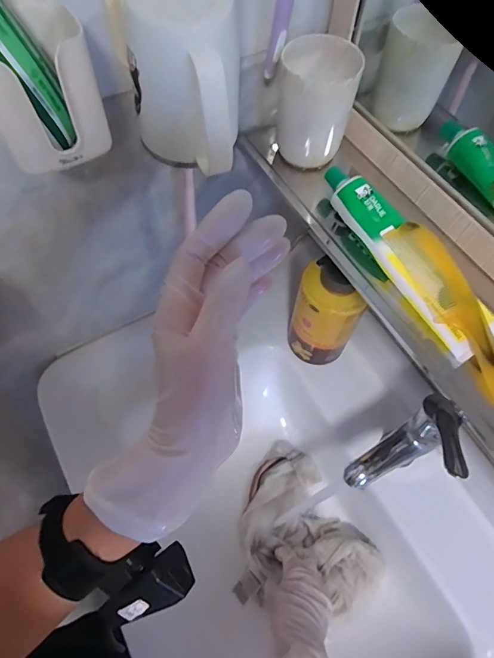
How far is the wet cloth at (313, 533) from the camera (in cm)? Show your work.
Edge pixels: (277, 441), (339, 614)
Physical size ~ 27.6 cm
Apparent size = sqrt((339 - 277)**2 + (614 - 441)**2) = 184 px
Focal length ~ 420 px
Distance = focal length * physical size / apparent size = 420 * 27.6 / 184 = 63.0 cm
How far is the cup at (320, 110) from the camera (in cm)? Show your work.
Edge pixels: (334, 35), (295, 167)
Physical size ~ 13.8 cm
Apparent size = sqrt((334 - 295)**2 + (167 - 35)**2) = 138 px
Distance = focal length * physical size / apparent size = 420 * 13.8 / 138 = 42.0 cm
